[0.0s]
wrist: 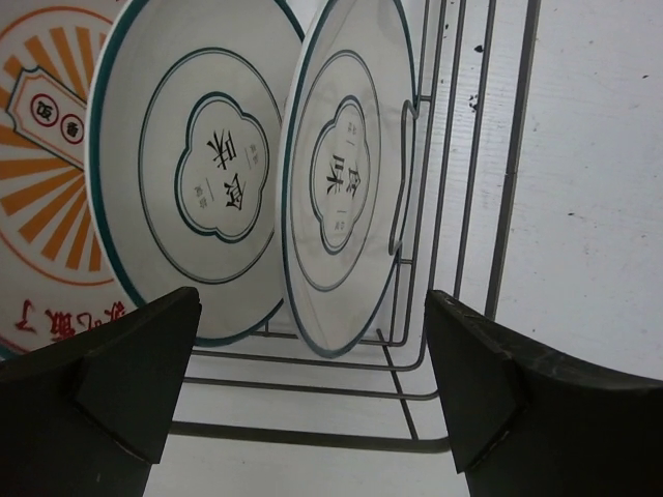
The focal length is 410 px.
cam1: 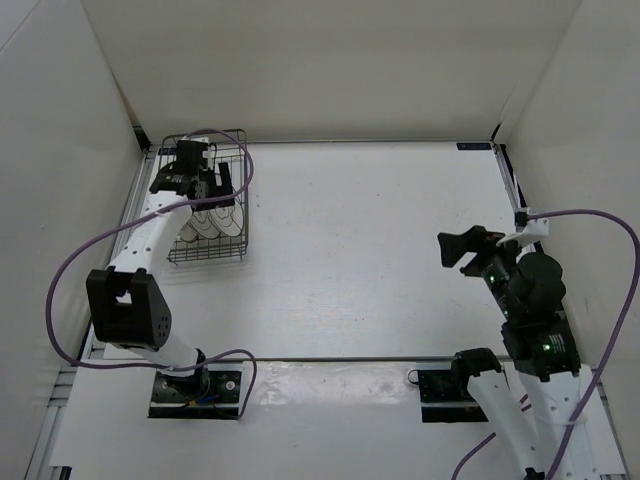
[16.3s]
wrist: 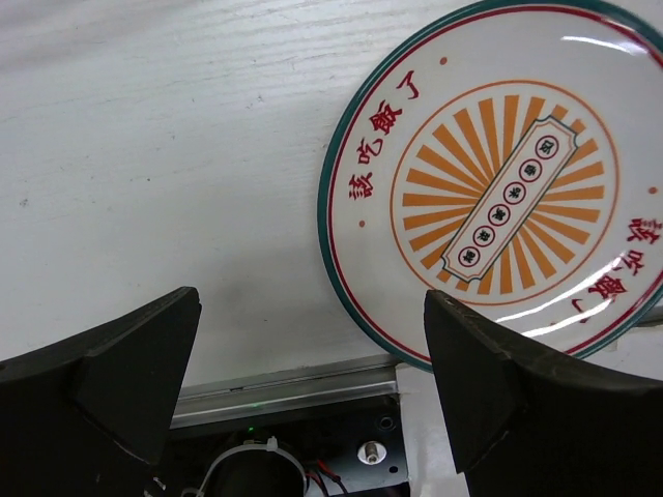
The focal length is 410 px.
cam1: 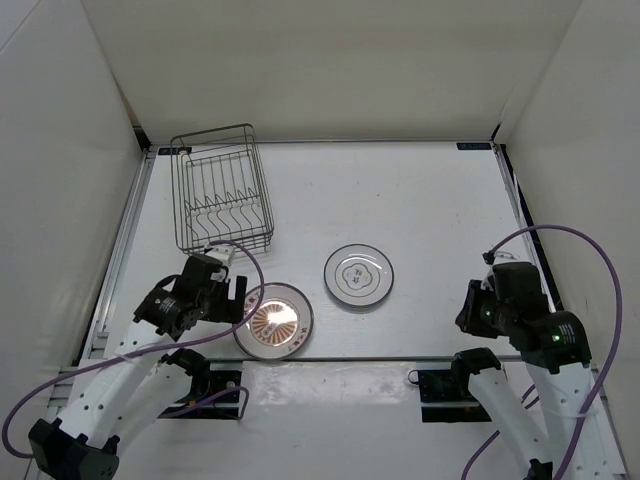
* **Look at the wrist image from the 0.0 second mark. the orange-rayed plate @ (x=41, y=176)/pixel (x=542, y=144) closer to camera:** orange-rayed plate @ (x=41, y=176)
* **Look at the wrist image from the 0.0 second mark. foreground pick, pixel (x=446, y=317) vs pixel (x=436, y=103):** pixel (x=446, y=317)
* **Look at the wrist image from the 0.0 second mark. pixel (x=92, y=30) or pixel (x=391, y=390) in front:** pixel (x=92, y=30)
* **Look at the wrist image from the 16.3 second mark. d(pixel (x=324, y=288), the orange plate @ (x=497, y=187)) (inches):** 4.4
